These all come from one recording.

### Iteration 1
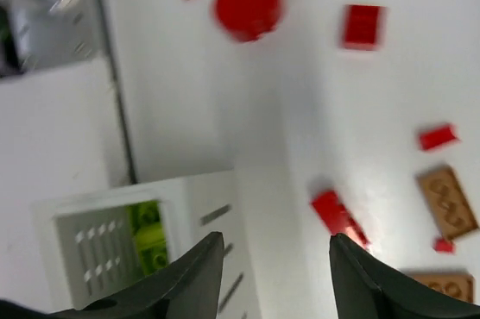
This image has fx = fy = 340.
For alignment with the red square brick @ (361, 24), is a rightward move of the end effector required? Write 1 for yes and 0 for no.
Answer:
1
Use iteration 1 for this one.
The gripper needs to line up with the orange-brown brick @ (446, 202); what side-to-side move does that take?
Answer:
right by 15.2 centimetres
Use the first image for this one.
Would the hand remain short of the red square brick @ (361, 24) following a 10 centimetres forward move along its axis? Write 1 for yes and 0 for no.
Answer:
1

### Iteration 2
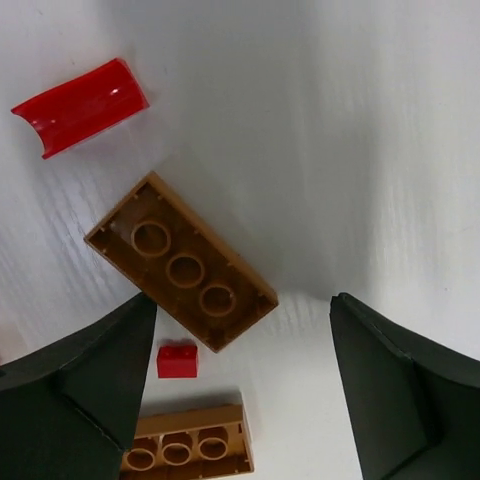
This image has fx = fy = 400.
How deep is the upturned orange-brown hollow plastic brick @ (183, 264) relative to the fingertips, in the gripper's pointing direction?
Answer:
~0.6 centimetres
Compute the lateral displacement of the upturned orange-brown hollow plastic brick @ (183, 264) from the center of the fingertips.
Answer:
left by 2.1 centimetres
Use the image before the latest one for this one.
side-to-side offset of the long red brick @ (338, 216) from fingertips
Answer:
right by 5.2 centimetres
